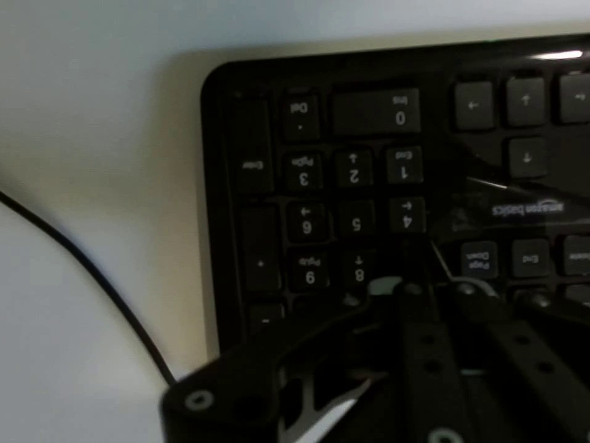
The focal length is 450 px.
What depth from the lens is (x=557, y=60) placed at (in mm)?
159

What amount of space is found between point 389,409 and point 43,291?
7.22 inches

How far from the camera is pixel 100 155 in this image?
7.82 inches

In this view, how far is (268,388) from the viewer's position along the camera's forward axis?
91 mm

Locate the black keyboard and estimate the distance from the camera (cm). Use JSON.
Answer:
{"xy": [460, 197], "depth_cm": 16.6}

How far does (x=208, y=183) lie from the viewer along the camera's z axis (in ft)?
0.594

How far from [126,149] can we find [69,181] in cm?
2.9

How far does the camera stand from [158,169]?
0.645 feet

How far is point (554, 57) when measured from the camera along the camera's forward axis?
159 mm

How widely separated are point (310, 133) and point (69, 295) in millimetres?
133

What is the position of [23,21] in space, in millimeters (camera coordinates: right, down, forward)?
(-110, -81, 193)

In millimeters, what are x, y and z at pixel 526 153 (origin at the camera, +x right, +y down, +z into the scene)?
(85, -25, 161)

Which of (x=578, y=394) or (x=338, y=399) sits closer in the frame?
(x=578, y=394)

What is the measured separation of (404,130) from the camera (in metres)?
0.165

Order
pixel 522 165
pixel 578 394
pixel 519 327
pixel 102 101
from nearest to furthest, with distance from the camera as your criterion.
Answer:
1. pixel 578 394
2. pixel 519 327
3. pixel 522 165
4. pixel 102 101

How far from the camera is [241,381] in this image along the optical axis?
0.092 metres

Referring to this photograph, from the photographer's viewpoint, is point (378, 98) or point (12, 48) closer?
point (378, 98)

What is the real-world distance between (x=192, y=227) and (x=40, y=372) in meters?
0.103
